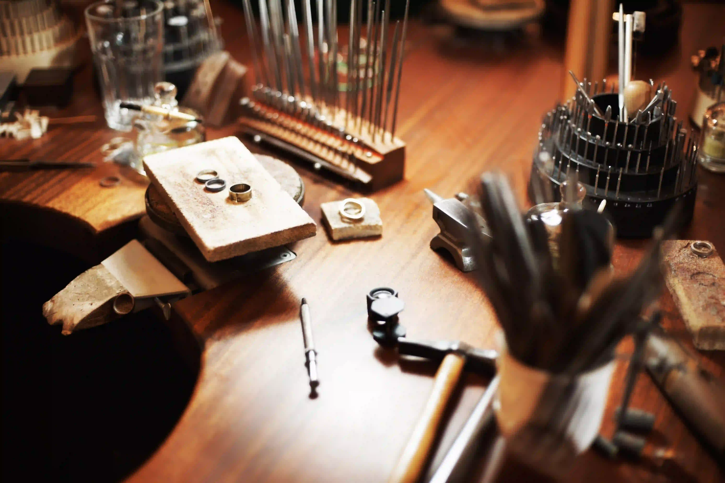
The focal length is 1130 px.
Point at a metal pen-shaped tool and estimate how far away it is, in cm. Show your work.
Location: (309, 345)
Edge pixels: (303, 298), (314, 390)
Span in the image = √((314 − 303)² + (390 − 298)²) = 93 px
Actual span ≈ 6.7 cm
Depth = focal length × actual span / span in the image = 1130 × 6.7 / 93 = 81.4 cm
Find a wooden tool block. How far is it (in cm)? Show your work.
Location: (217, 208)
Edge pixels: (146, 156), (312, 236)
Span in the image = √((312 − 146)² + (236 − 156)²) = 184 px
Actual span ≈ 14.2 cm
Depth = focal length × actual span / span in the image = 1130 × 14.2 / 184 = 87.2 cm
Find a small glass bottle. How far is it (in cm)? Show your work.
Location: (165, 126)
Edge pixels: (138, 170), (175, 86)
Span in the image = √((175 − 138)² + (170 − 86)²) = 92 px
Actual span ≈ 8.2 cm
Depth = focal length × actual span / span in the image = 1130 × 8.2 / 92 = 100.7 cm
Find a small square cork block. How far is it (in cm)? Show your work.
Location: (352, 226)
Edge pixels: (322, 219), (382, 222)
Span in the image = √((382 − 322)² + (222 − 219)²) = 60 px
Actual span ≈ 5.0 cm
Depth = focal length × actual span / span in the image = 1130 × 5.0 / 60 = 94.2 cm
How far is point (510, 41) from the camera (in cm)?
126.3
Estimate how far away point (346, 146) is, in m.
1.006
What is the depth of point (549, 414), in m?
0.685
